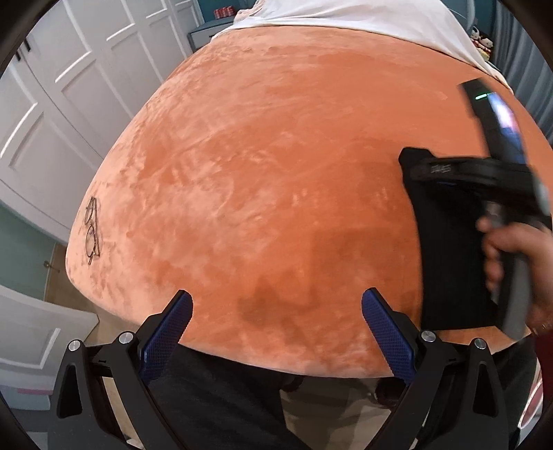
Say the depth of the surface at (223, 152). About 11.9in.
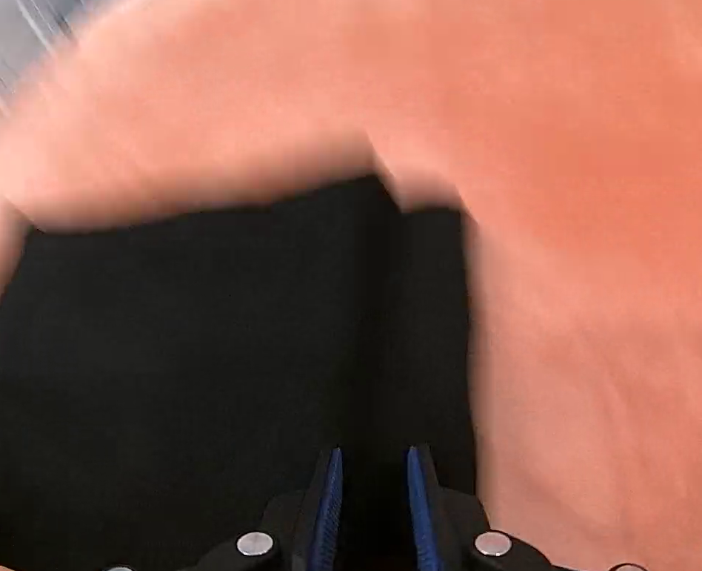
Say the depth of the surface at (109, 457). About 6.7in.
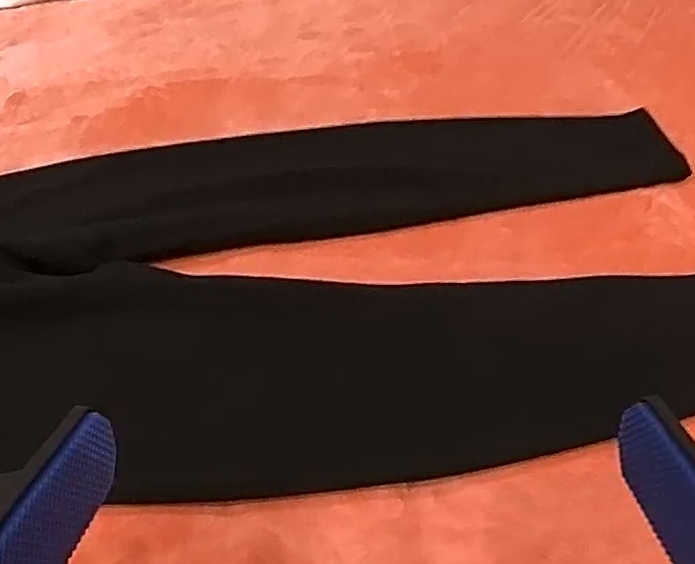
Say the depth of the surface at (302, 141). About 23.9in.
